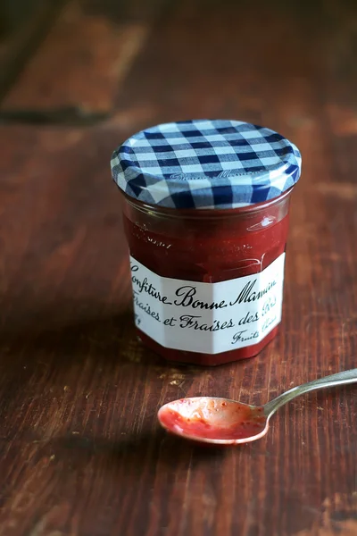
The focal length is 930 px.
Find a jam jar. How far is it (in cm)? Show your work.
Pixel: (206, 236)
Opposite edges: (206, 120), (208, 364)
Size in the image = √((208 − 206)² + (364 − 120)²) = 244 px
Real size ≈ 10.9 cm
Depth = focal length × real size / size in the image = 930 × 10.9 / 244 = 41.5 cm
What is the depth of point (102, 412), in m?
0.420
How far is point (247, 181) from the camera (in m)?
0.387
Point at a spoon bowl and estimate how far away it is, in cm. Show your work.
Pixel: (213, 420)
Opposite edges: (158, 415), (268, 425)
Size in the image = √((268 − 158)² + (425 − 415)²) = 110 px
Real size ≈ 4.8 cm
Depth = focal length × real size / size in the image = 930 × 4.8 / 110 = 40.6 cm
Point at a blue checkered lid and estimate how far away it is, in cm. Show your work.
Pixel: (206, 164)
Opposite edges: (112, 166), (299, 163)
Size in the image = √((299 − 112)² + (166 − 163)²) = 187 px
Real size ≈ 8.1 cm
Depth = focal length × real size / size in the image = 930 × 8.1 / 187 = 40.3 cm
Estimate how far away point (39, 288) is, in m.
0.509
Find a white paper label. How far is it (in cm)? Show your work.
Pixel: (207, 308)
Opposite edges: (134, 310), (280, 306)
Size in the image = √((280 − 134)² + (310 − 306)²) = 146 px
Real size ≈ 6.7 cm
Depth = focal length × real size / size in the image = 930 × 6.7 / 146 = 42.7 cm
